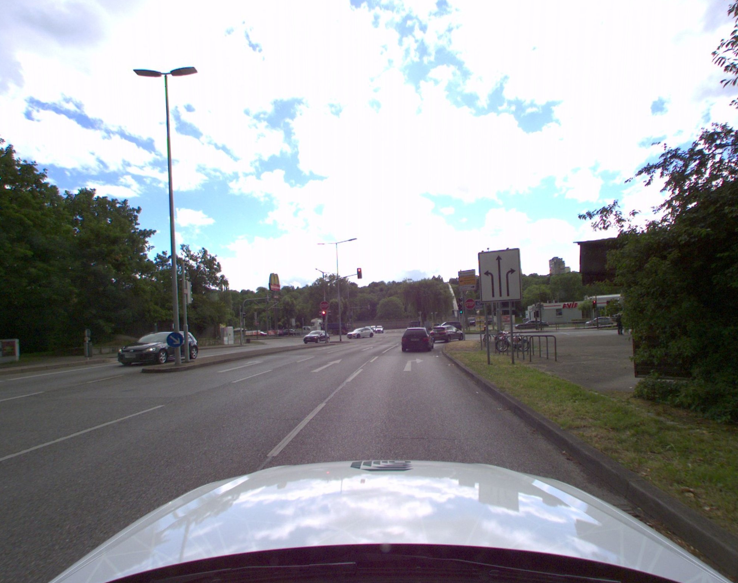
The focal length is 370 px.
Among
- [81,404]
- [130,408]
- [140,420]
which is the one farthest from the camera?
[81,404]

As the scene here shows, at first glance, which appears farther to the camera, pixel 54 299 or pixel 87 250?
pixel 87 250

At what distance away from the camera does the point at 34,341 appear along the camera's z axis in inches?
1406

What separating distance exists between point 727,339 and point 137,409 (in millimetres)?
9806

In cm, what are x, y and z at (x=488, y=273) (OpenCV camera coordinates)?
(378, -51, 1168)

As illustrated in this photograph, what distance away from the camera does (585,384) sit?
7.42 m

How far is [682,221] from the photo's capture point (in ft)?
17.8

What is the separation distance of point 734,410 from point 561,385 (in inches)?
112

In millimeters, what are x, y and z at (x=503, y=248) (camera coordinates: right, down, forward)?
(4333, -1331, 11911)

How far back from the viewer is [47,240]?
81.7 feet

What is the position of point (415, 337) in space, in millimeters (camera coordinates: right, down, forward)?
(2726, 2702, 21411)

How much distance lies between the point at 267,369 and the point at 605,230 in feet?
35.7

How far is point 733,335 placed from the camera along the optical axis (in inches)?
190

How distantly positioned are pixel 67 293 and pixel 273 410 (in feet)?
81.1

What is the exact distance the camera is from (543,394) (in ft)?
21.2

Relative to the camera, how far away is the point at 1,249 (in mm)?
21892

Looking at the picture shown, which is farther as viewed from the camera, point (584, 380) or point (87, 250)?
point (87, 250)

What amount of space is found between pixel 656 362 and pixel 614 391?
2.91 ft

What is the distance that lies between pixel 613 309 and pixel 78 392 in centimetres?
1202

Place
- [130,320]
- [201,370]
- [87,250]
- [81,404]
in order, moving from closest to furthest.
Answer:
[81,404] < [201,370] < [87,250] < [130,320]

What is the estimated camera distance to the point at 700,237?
547cm

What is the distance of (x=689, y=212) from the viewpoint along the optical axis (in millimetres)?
5667

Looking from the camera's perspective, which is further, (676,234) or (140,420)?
(140,420)
